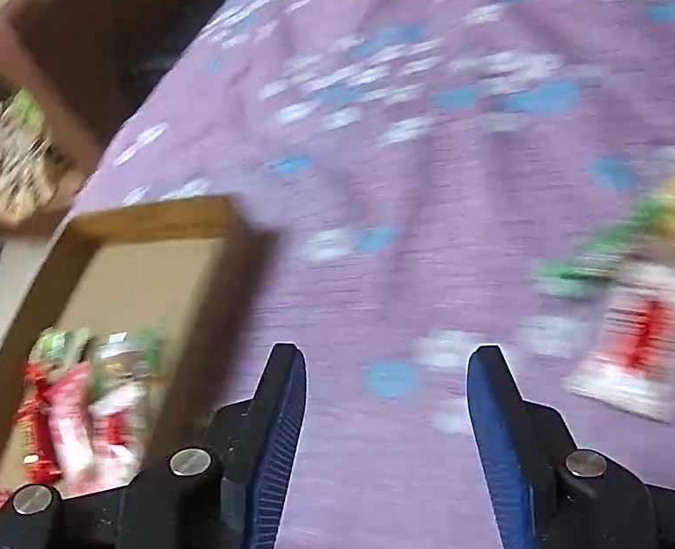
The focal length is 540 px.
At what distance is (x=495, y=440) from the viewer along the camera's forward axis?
0.305ft

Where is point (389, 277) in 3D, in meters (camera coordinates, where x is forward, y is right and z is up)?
(0.293, 0.028, -0.002)

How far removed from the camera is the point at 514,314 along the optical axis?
9.78 inches

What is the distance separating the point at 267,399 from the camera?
0.10 m

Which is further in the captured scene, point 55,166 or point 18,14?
point 55,166

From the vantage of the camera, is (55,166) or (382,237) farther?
(55,166)

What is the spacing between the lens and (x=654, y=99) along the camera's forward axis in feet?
0.89

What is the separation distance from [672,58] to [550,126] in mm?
104

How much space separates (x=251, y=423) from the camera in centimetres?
9.4

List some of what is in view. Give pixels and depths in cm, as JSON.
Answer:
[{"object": "purple floral-print cloth", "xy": [568, 51], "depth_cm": 31.9}]

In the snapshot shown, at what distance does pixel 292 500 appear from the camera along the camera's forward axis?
24.6 cm

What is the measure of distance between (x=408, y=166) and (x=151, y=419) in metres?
0.21

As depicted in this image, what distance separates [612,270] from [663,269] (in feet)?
0.08

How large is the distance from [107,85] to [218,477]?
5.032 ft

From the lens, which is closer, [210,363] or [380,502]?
[380,502]

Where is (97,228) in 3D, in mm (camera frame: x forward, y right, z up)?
(431, -207, 35)

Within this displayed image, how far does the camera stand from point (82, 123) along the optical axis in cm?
132.6

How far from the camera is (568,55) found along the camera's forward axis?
1.041 ft
